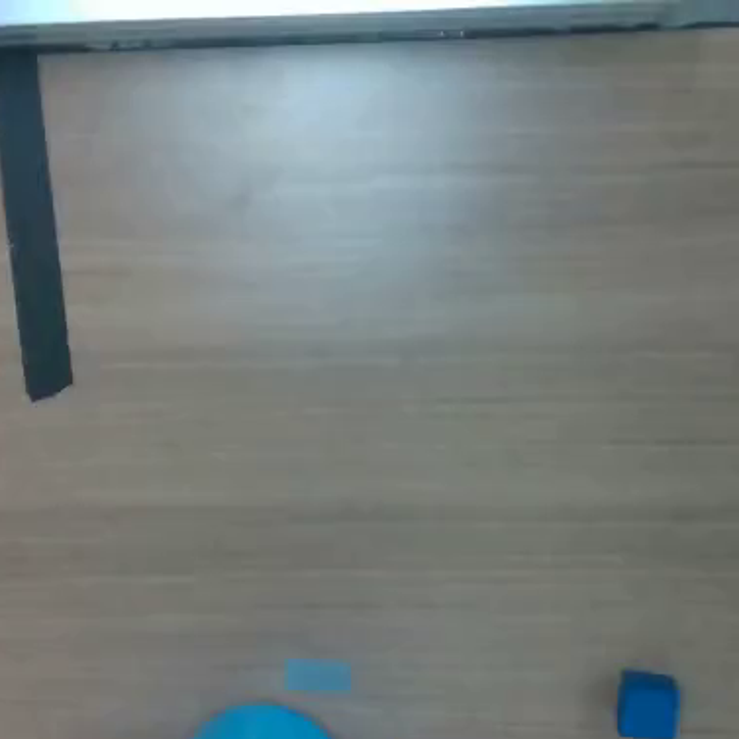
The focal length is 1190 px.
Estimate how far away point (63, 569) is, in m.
0.598
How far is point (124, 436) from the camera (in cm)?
58.0
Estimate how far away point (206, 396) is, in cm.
57.3
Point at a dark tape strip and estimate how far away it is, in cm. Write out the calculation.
Location: (10, 69)
Edge pixels: (6, 227), (54, 221)
Size in the image = sqrt((54 - 6)^2 + (227 - 221)^2) = 48 px
Actual size ≈ 2.3 cm
Distance from the camera = focal length * actual size / size in the image = 1190 * 2.3 / 48 = 57.0 cm
